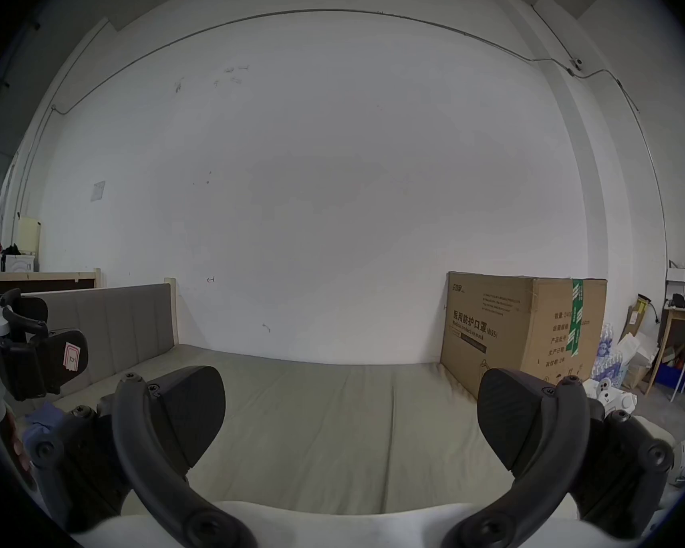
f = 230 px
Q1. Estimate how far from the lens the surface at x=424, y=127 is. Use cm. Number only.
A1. 104.3

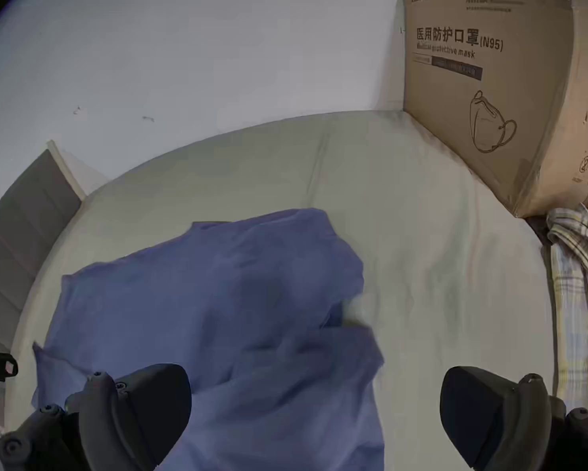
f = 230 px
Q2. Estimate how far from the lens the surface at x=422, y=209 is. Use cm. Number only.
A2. 30.1

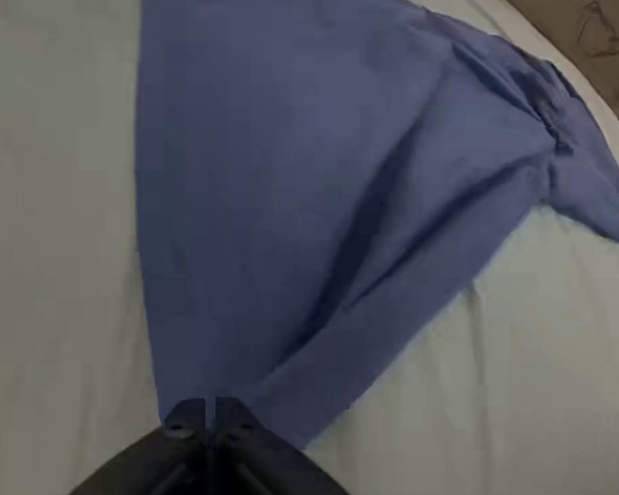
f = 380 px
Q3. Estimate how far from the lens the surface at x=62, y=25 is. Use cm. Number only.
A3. 26.7

